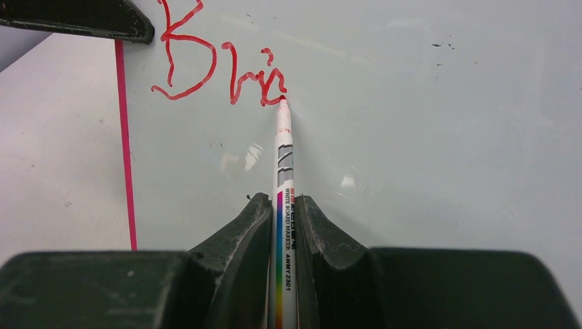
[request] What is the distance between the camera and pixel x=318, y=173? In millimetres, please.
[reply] 185 millimetres
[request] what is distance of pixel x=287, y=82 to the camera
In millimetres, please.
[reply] 171 millimetres
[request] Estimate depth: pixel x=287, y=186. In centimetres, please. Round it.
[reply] 13 centimetres
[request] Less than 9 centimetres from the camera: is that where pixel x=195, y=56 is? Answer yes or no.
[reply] no
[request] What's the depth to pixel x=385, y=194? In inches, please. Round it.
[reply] 7 inches
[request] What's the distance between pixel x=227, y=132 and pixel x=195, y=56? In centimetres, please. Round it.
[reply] 5 centimetres
